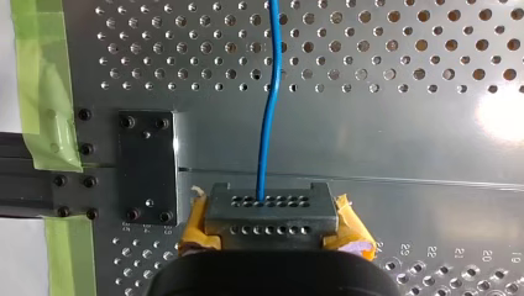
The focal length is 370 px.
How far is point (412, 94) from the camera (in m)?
0.273
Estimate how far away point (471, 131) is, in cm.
27.0
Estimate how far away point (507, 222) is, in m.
0.277
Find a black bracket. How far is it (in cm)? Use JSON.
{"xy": [148, 167], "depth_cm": 31.8}
